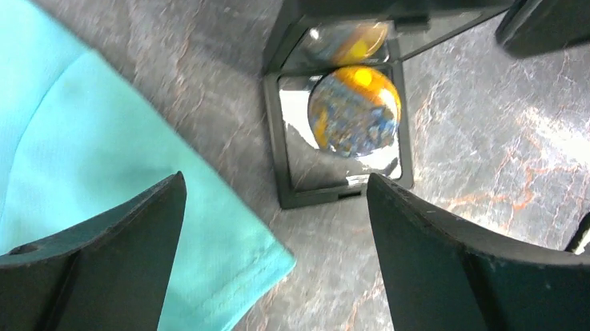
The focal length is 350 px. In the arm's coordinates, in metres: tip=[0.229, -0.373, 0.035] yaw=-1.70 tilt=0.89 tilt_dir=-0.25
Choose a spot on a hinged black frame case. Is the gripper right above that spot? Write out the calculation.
Hinged black frame case: pixel (408, 1)
Spot straight below the gripper: (270, 177)
Gap right in the picture: about 0.030 m
Gap up in the picture: about 0.056 m
Picture right, in the arm's axes = (cos(yaw), sin(yaw)) = (cos(-1.70), sin(-1.70)) = (-0.129, -0.992)
Picture up, in the arm's axes = (-sin(yaw), cos(yaw)) = (0.992, -0.129)
Move = gap right * picture right + gap up * picture up = 0.030 * (-0.129, -0.992) + 0.056 * (0.992, -0.129) = (0.052, -0.037) m
Goal = tip + move = (0.229, -0.373) + (0.052, -0.037) = (0.281, -0.410) m
Length of the move = sqrt(0.052^2 + (-0.037)^2) = 0.064 m
Lined up (within 0.02 m)? 0.064 >= 0.02, so no
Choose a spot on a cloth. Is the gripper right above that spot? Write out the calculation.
Cloth: pixel (57, 143)
Spot straight below the gripper: (270, 177)
Gap right in the picture: about -0.092 m
Gap up in the picture: about 0.017 m
Picture right, in the arm's axes = (cos(yaw), sin(yaw)) = (cos(-1.70), sin(-1.70)) = (-0.129, -0.992)
Picture up, in the arm's axes = (-sin(yaw), cos(yaw)) = (0.992, -0.129)
Move = gap right * picture right + gap up * picture up = -0.092 * (-0.129, -0.992) + 0.017 * (0.992, -0.129) = (0.029, 0.089) m
Goal = tip + move = (0.229, -0.373) + (0.029, 0.089) = (0.258, -0.284) m
Length of the move = sqrt(0.029^2 + 0.089^2) = 0.094 m
Lined up (within 0.02 m)? 0.094 >= 0.02, so no
